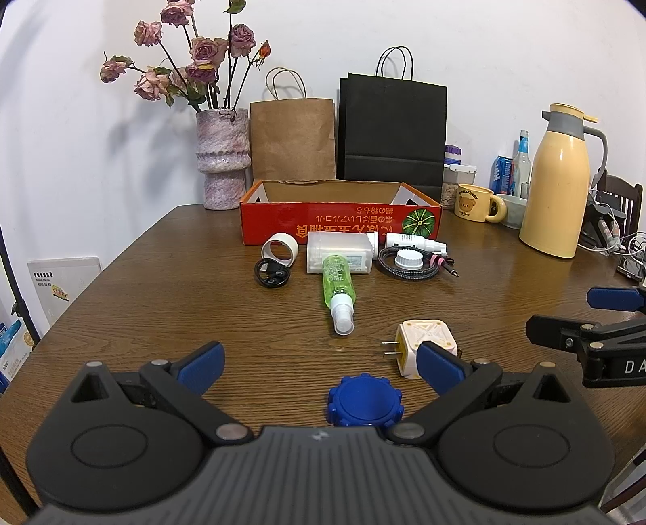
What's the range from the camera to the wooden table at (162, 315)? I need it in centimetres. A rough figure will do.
30cm

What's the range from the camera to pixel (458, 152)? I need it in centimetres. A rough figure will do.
69cm

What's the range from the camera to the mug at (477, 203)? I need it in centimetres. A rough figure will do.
65cm

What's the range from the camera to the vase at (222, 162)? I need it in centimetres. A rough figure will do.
62cm

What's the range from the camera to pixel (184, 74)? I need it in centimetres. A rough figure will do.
55cm

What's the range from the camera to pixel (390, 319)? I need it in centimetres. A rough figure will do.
31cm

